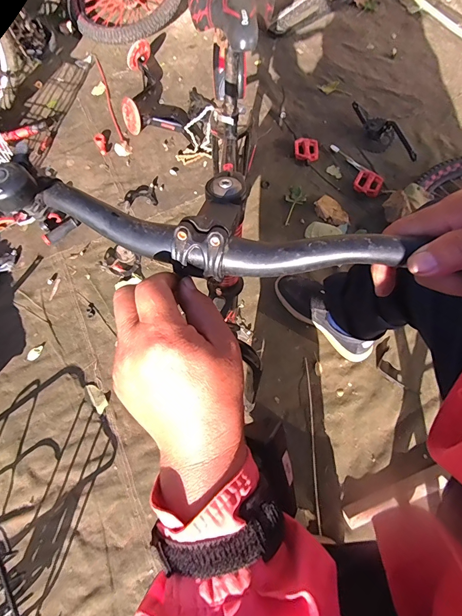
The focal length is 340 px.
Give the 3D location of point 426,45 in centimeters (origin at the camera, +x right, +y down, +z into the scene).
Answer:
(74.5, -100.8, 122.2)

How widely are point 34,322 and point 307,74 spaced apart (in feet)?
4.059

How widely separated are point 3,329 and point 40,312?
95 mm

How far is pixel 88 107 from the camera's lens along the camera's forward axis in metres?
1.097

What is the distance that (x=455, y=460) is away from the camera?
0.305m

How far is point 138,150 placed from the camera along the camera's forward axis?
1043 mm

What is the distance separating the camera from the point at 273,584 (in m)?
0.204

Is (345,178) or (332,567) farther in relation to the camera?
(345,178)

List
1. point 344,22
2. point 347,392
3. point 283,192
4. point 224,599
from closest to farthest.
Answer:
1. point 224,599
2. point 347,392
3. point 283,192
4. point 344,22

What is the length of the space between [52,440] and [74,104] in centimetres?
107.2

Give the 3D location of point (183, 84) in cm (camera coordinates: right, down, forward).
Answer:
(-17.5, -82.5, 116.0)

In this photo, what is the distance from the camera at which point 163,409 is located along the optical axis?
22.3 cm

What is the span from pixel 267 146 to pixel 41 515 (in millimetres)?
1123

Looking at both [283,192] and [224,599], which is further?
[283,192]

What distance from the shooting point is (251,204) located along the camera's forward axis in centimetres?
98.3

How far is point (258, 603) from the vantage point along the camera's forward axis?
19.8 cm

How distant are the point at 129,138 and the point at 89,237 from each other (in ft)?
1.270

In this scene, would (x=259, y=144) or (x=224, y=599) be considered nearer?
(x=224, y=599)

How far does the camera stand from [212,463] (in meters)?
0.218

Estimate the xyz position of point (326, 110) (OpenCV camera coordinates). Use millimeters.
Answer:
(323, -672, 1092)

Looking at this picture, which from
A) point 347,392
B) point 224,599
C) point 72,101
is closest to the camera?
point 224,599

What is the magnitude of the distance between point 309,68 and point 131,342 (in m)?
1.388

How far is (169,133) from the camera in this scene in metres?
1.065
